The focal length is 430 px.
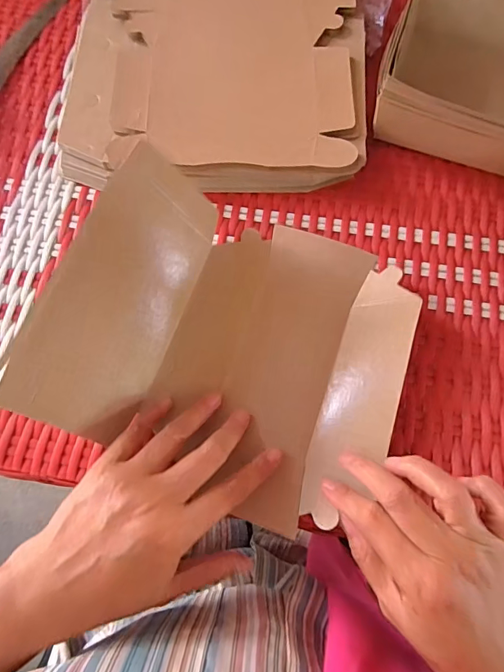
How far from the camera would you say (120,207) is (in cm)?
28.3

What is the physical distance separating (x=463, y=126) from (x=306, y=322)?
185mm

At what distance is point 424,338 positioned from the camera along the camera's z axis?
32.9cm

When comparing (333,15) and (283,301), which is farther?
(333,15)

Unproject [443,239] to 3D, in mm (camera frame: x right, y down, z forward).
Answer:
(153, -78, 354)

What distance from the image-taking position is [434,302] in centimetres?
33.8

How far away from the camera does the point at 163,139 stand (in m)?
0.346

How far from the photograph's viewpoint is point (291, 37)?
381 mm

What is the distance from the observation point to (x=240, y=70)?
373 millimetres

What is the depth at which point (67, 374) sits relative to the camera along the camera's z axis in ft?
0.887

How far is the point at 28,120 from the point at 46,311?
0.235m

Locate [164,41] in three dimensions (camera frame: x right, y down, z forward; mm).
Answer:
(-79, -263, 380)

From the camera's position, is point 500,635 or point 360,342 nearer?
point 500,635

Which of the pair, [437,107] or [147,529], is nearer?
[147,529]

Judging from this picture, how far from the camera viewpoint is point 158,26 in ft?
1.261

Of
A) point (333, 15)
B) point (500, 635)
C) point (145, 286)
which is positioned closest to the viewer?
point (500, 635)

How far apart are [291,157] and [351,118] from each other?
0.060 metres

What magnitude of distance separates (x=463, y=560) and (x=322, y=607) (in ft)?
0.340

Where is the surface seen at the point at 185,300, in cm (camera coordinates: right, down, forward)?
(-5.0, -2.7, 32.1)

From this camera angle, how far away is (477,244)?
1.160ft

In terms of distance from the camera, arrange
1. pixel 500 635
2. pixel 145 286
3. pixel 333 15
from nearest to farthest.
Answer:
pixel 500 635 < pixel 145 286 < pixel 333 15

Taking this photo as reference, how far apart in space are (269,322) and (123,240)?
12.2 centimetres

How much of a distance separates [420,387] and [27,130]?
0.398 meters
